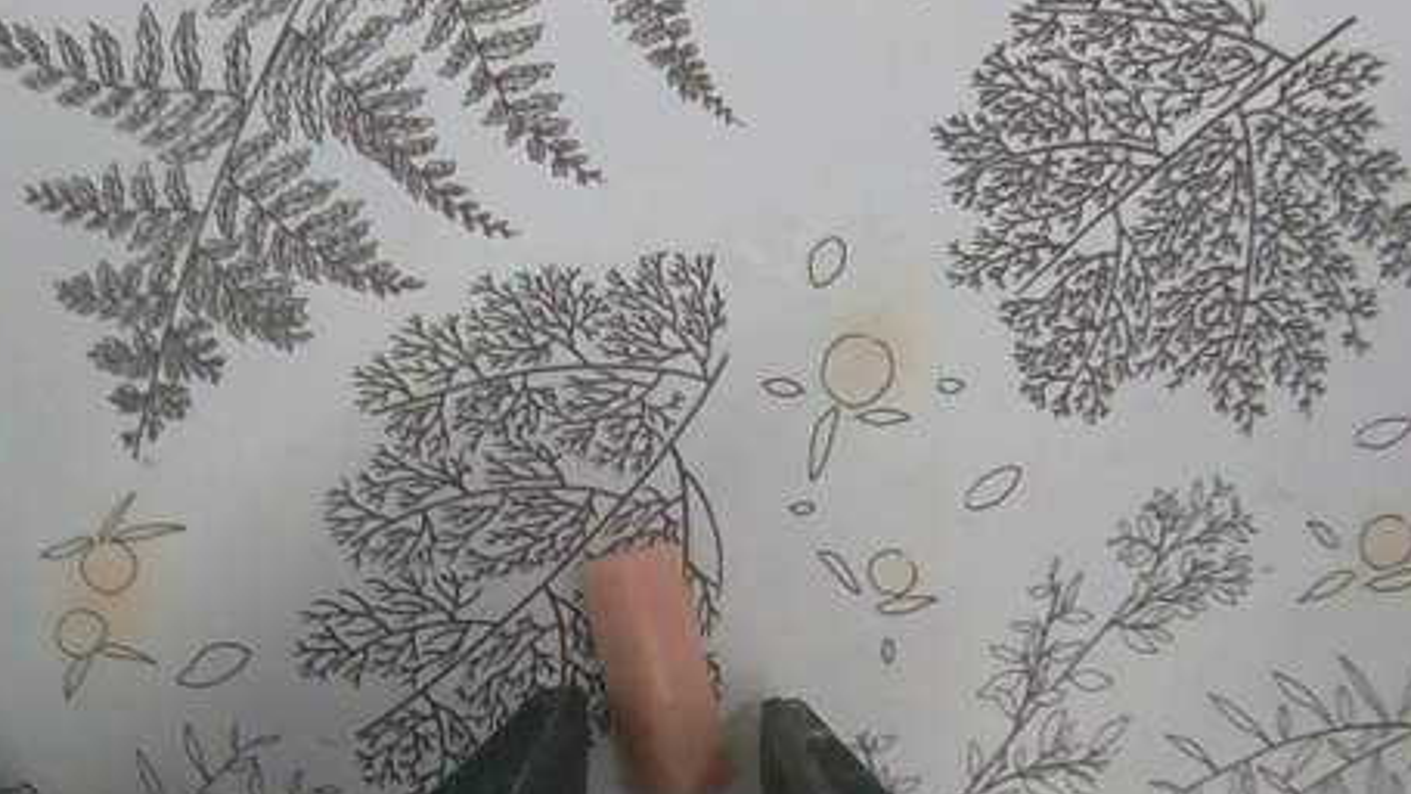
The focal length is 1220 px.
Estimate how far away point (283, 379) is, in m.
0.149
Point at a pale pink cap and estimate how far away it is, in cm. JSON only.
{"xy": [662, 702], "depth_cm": 14.8}
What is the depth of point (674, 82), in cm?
14.8
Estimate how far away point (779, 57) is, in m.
0.148
